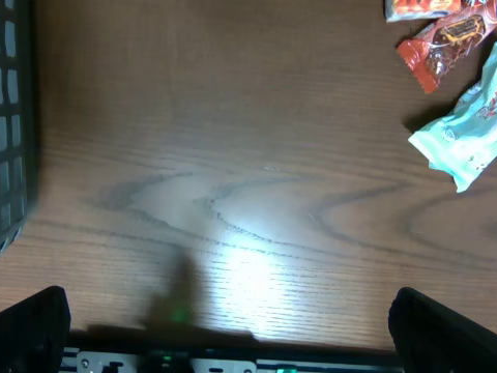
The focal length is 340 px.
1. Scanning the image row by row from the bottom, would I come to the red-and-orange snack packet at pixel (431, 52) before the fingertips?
No.
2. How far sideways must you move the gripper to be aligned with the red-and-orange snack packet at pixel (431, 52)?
18.0 centimeters to the right.
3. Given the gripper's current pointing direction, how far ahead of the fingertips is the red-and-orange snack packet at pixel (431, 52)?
Around 24.7 centimeters.
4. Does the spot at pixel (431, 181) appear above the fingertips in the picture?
Yes.
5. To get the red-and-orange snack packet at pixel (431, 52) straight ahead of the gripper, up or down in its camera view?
Up.
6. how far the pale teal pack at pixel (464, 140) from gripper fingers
Around 29.4 centimeters.
